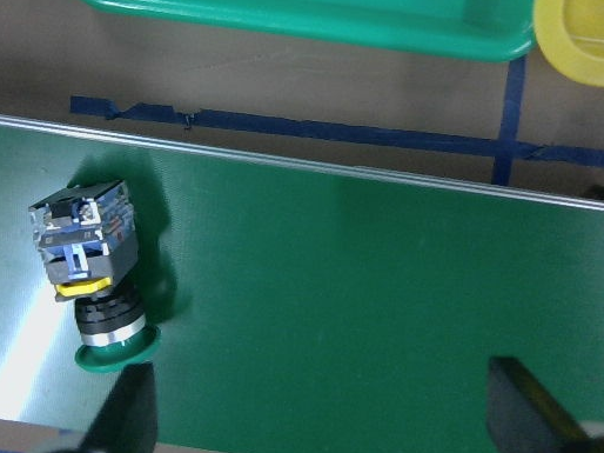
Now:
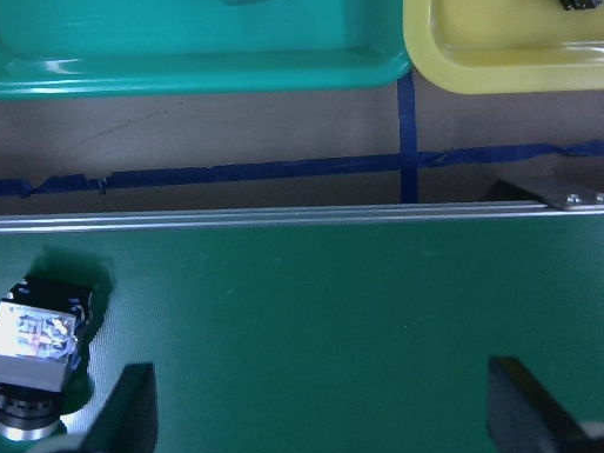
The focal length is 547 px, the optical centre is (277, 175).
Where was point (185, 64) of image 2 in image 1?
[299, 7]
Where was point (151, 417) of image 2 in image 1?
on the gripper
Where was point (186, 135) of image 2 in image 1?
[282, 84]
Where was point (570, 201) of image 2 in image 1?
out of view
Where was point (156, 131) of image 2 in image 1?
[253, 74]
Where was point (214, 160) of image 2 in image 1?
[305, 114]
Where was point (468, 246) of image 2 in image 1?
[570, 238]
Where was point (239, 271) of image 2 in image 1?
[327, 222]
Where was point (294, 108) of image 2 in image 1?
[398, 74]
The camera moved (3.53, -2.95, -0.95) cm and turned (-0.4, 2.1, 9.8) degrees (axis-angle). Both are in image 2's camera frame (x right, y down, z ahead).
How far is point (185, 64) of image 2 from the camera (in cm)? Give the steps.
Match in image 1: (299, 7)
Lens distortion: small
With the camera's turn undone = (299, 7) rotated by (0.4, -2.1, -9.8) degrees = (250, 3)
Parallax in x = 250 − 185 = 65 px
Pixels from centre = 250 − 277 = -27 px
Depth = (focal length × move right − pixels from centre × move ahead) ÷ parallax = (547 × 3.53 − (-27) × (-0.95)) ÷ 65 = (1930.91 − 25.65) ÷ 65 = 1905.26 ÷ 65 = 29.3 cm
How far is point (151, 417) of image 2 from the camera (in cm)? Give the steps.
Match in image 1: it moves with the camera, so can't triangulate
Depth ≈ 14.0 cm
